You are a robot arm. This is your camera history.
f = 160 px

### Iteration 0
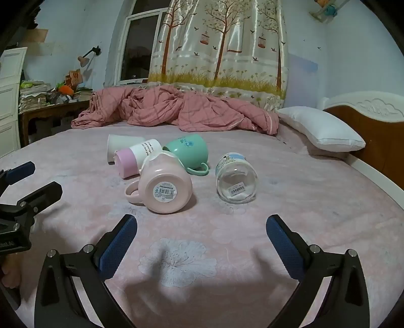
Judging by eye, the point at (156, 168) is 8.4 inches from the camera.
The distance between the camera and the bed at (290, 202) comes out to 11.6 inches.

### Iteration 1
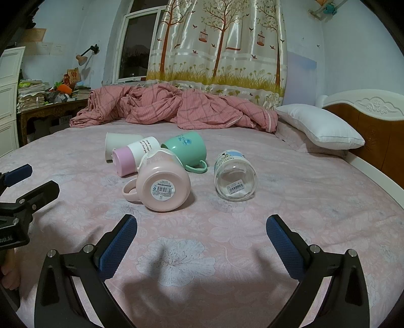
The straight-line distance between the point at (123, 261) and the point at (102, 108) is 42.6 inches.
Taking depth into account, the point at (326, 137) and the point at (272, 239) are 29.3 inches apart.
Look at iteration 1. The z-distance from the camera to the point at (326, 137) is 21.9 inches.
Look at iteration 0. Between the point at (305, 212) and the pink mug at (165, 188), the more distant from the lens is the point at (305, 212).
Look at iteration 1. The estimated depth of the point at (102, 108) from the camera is 33.7 inches.
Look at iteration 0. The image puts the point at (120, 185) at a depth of 11.6 inches.
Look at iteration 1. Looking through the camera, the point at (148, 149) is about 13.5 inches away.
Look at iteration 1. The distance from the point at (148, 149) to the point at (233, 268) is 11.7 inches.
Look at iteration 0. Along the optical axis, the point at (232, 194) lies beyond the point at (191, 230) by 2.8 inches.
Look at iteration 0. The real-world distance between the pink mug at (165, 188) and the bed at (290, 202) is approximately 10.2 inches.
